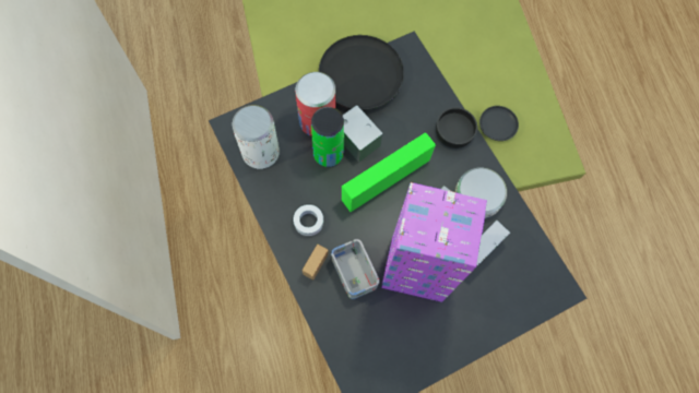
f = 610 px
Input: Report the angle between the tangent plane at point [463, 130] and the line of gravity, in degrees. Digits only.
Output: 90
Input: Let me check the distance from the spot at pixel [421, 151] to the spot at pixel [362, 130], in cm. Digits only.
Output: 10.9
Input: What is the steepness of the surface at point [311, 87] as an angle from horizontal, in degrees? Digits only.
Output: 0
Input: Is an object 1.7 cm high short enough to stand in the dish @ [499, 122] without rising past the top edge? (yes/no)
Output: No
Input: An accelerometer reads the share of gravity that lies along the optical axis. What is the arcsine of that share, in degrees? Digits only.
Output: 70
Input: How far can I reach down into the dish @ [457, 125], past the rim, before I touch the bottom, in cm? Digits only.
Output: 1.7
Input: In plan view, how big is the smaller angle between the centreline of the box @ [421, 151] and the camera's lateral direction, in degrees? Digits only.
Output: 35
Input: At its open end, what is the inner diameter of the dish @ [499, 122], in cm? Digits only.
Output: 6.9
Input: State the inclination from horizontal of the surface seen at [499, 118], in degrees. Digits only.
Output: 0
